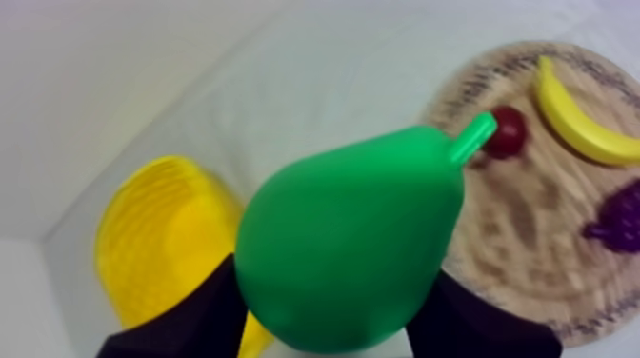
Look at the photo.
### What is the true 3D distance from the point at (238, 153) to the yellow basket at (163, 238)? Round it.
The distance separating the point at (238, 153) and the yellow basket at (163, 238) is roughly 16 cm.

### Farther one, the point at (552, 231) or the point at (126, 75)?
Given the point at (552, 231) and the point at (126, 75), the farther one from the lens is the point at (126, 75).

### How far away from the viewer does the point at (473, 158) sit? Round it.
The point at (473, 158) appears at a camera distance of 36 cm.

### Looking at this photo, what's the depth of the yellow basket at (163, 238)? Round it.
Seen from the camera, the yellow basket at (163, 238) lies at a depth of 47 cm.

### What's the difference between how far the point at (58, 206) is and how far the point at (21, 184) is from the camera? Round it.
The point at (58, 206) is farther from the camera than the point at (21, 184) by 10 cm.

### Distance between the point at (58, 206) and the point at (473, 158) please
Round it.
The distance separating the point at (58, 206) and the point at (473, 158) is roughly 69 cm.

